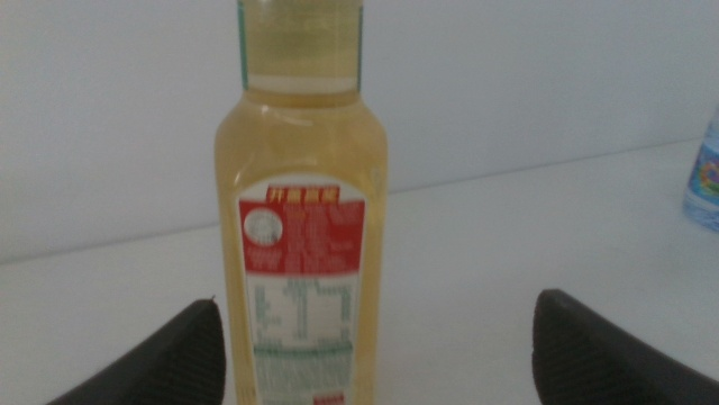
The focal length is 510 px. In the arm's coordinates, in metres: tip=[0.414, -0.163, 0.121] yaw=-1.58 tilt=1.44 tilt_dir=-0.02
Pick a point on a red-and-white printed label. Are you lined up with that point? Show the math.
Red-and-white printed label: at (303, 286)
Spot straight below the gripper: below the picture
Error right in the picture ≈ -0.020 m
Error up in the picture ≈ 0.054 m
Picture right, in the arm's axes = (cos(yaw), sin(yaw)) = (cos(-1.58), sin(-1.58)) = (-0.009, -1.000)
Picture up, in the arm's axes = (-sin(yaw), cos(yaw)) = (1.000, -0.009)
Move = error right × picture right + error up × picture up = -0.020 × (-0.009, -1.000) + 0.054 × (1.000, -0.009) = (0.054, 0.020) m
Goal = tip + move = (0.414, -0.163) + (0.054, 0.020) = (0.468, -0.143) m
Distance to move = √(0.054² + 0.020²) = 0.058 m
Lined up (within 0.02 m)? 0.058 ≥ 0.02, so no
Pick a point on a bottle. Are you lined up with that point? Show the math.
Bottle: at (303, 235)
Spot straight below the gripper: below the picture
Error right in the picture ≈ -0.022 m
Error up in the picture ≈ 0.055 m
Picture right, in the arm's axes = (cos(yaw), sin(yaw)) = (cos(-1.58), sin(-1.58)) = (-0.009, -1.000)
Picture up, in the arm's axes = (-sin(yaw), cos(yaw)) = (1.000, -0.009)
Move = error right × picture right + error up × picture up = -0.022 × (-0.009, -1.000) + 0.055 × (1.000, -0.009) = (0.055, 0.022) m
Goal = tip + move = (0.414, -0.163) + (0.055, 0.022) = (0.469, -0.141) m
Distance to move = √(0.055² + 0.022²) = 0.059 m
Lined up (within 0.02 m)? 0.059 ≥ 0.02, so no
